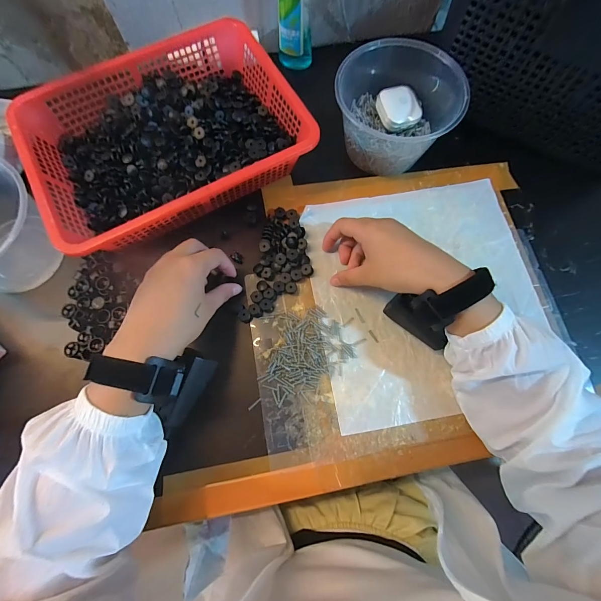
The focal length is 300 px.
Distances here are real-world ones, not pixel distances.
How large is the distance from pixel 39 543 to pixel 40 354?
8.40 inches

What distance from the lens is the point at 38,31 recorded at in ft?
1.567

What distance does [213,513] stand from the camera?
0.297m

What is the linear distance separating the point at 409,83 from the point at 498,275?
26.1 cm

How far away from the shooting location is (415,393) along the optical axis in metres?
0.325

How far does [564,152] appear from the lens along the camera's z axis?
0.385 m

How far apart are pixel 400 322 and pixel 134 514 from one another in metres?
0.297

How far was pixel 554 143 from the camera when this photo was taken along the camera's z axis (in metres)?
0.383

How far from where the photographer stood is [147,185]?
0.344m

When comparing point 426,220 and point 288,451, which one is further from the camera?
point 426,220

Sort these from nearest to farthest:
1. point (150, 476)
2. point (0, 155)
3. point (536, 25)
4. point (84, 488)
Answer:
point (84, 488) → point (150, 476) → point (536, 25) → point (0, 155)

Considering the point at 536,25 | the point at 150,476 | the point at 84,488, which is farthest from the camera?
the point at 536,25

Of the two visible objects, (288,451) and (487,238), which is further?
(487,238)

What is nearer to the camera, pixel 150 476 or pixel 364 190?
pixel 150 476

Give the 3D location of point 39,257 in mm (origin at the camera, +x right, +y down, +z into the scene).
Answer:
(-320, -53, 371)

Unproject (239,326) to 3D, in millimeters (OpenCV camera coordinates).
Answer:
(-71, 31, 353)

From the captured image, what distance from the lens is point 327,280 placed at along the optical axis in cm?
36.0

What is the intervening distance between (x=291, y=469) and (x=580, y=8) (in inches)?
20.16

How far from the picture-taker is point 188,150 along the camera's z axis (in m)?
0.343

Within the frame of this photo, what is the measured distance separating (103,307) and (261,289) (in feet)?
0.590

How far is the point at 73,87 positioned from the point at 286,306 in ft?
1.192

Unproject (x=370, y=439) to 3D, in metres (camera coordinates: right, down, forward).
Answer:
(0.072, 0.144, 0.314)

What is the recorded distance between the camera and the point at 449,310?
0.264m
